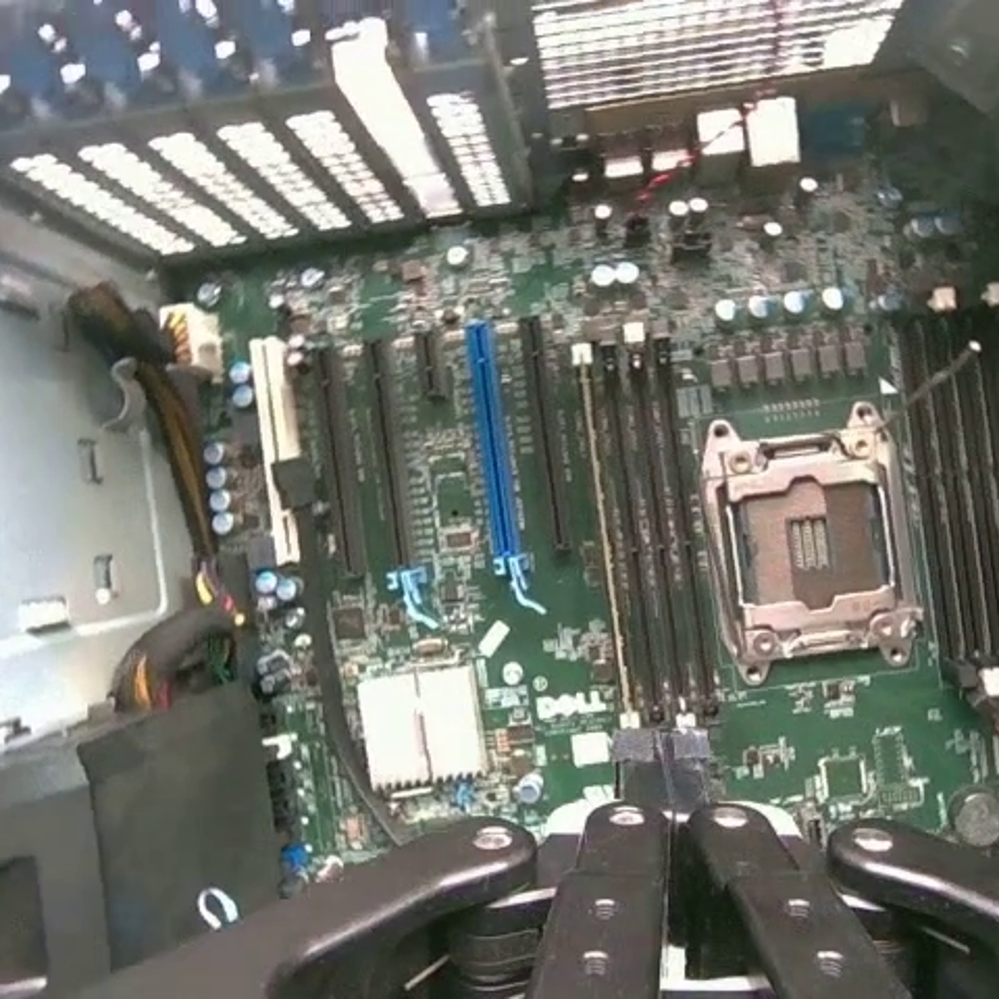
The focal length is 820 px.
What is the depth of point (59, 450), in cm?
25.2
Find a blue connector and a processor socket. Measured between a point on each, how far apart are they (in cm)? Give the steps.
Blue connector: pixel (510, 562), depth ≈ 30.6 cm
Processor socket: pixel (806, 510), depth ≈ 31.6 cm
Offset across the image ≈ 11.4 cm
Depth offset = 31.6 − 30.6 = 1.0 cm
Distance = √(offset across the image² + depth offset²) = √(11.4² + 1.0²) = 11.4 cm
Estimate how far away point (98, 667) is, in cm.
25.5
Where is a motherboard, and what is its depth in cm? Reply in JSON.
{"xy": [673, 452], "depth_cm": 31.7}
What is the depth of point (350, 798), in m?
0.323
